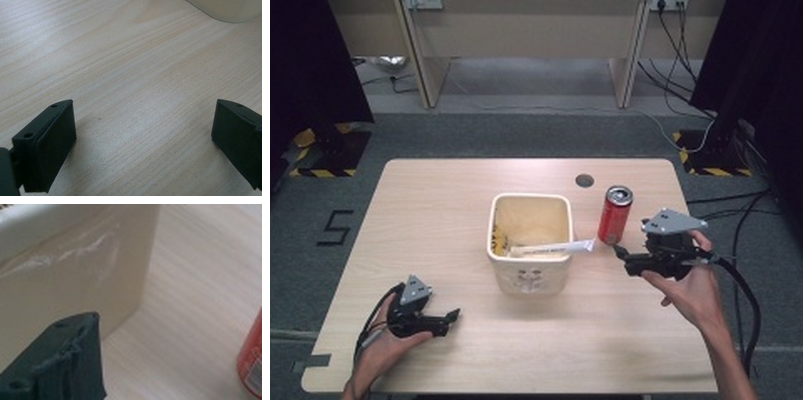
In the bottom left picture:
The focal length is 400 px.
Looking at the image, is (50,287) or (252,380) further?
(252,380)

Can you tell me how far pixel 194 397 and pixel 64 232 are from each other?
0.497 feet

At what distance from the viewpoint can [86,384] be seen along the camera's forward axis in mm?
90

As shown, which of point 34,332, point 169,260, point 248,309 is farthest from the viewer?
point 169,260

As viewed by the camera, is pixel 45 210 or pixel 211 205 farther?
pixel 211 205

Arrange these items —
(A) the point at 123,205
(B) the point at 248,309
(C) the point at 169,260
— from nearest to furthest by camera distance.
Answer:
(A) the point at 123,205, (B) the point at 248,309, (C) the point at 169,260

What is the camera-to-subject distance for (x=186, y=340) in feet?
0.98

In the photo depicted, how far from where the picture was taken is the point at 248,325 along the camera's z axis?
311 mm

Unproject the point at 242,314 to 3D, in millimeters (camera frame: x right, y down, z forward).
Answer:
(92, 11, 317)

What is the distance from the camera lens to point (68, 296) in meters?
0.22

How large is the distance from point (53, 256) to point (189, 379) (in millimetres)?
143

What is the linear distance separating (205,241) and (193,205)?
5.2 cm

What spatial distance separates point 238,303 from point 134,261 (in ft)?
0.38

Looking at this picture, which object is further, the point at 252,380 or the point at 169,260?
the point at 169,260

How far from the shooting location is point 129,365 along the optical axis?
0.938ft

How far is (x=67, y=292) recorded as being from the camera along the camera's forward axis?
21.7 cm

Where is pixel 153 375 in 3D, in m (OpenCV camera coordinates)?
(0.016, 0.052, 0.282)

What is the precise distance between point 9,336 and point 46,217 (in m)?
0.07

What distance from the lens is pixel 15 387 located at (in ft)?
0.23

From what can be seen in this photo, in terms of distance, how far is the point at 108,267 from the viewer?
0.754 feet

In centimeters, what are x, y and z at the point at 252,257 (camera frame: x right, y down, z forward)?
(11.2, -4.1, 35.8)

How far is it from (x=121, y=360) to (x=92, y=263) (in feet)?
0.32

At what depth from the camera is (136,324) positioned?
1.010 ft
